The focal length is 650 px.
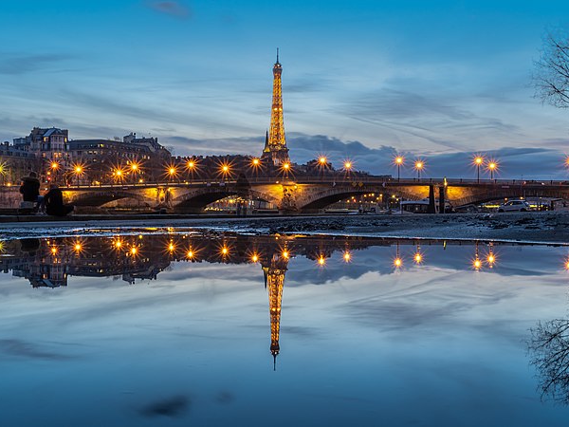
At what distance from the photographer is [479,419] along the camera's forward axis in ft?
10.5

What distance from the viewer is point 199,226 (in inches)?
1307

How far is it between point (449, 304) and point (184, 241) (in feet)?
40.8

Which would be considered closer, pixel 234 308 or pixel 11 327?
pixel 11 327

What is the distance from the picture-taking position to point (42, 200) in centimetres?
3153

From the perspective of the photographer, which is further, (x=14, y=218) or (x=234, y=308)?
(x=14, y=218)

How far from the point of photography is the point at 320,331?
5.33 meters

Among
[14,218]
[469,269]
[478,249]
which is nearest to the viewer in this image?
[469,269]

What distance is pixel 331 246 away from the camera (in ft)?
54.6

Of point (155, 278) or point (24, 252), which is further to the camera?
point (24, 252)

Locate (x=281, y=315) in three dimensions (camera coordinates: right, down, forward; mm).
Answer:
(-31, 965, 6121)

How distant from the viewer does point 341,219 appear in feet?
145

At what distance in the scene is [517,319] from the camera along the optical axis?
6077 mm

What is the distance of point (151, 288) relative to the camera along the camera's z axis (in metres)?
8.04

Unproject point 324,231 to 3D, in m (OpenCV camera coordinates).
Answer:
(1.64, 0.72, 26.35)

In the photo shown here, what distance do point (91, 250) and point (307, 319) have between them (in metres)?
9.50

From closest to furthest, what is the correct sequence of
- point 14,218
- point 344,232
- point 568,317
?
point 568,317 → point 344,232 → point 14,218

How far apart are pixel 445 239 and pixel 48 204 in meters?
19.6

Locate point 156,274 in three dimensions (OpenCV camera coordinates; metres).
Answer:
(-1.92, 0.92, 9.67)

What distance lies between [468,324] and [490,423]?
2.72m

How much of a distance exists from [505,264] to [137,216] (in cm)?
3585

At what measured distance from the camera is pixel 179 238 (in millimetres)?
20131

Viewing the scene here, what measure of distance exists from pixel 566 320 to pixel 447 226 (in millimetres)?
22571
